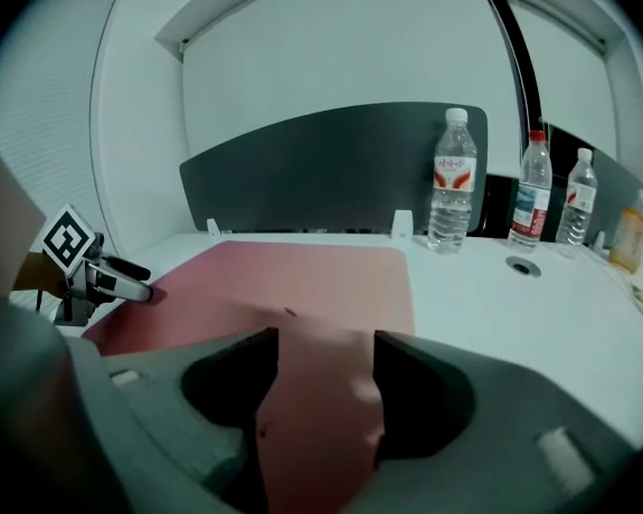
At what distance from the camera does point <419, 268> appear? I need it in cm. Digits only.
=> 22.5
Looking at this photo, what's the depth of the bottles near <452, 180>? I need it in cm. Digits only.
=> 18.7
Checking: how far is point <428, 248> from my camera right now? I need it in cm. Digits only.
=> 27.1
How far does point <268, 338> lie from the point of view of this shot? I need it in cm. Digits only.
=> 8.1
